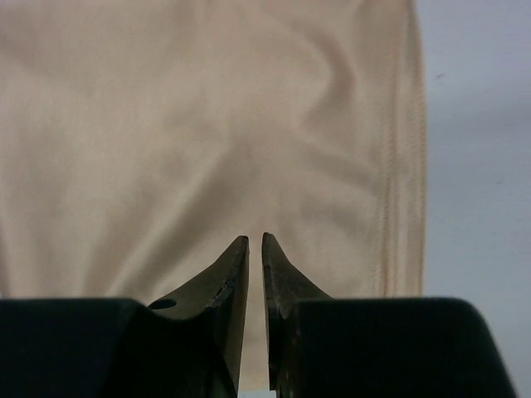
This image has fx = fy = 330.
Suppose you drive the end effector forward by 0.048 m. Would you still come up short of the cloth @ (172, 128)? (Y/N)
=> Y
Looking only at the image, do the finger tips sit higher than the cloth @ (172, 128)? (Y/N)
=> N
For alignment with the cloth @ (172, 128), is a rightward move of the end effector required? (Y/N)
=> N
